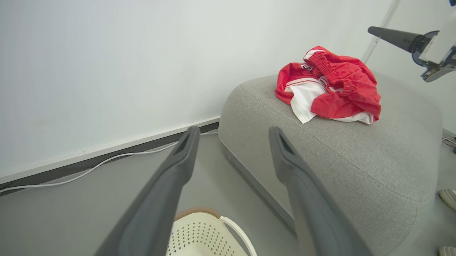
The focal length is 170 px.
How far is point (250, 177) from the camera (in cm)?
53.1
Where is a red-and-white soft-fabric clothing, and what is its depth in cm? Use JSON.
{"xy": [326, 85], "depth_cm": 39.2}
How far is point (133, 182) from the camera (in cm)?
50.9
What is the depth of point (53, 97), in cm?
37.3
